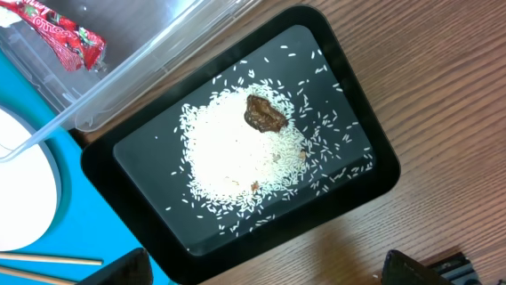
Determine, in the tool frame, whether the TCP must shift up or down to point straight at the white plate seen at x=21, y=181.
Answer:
Down
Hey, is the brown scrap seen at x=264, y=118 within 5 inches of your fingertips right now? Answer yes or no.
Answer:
No
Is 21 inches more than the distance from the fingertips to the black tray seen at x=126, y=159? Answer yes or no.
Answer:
Yes
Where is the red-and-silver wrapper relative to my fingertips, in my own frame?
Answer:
6.2 inches left, 2.3 inches up and 7.2 inches forward
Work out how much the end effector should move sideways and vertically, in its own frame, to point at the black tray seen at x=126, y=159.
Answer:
6.2 inches left and 2.5 inches down
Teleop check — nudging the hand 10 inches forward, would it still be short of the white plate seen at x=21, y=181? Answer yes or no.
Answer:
No
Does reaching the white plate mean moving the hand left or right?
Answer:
Left
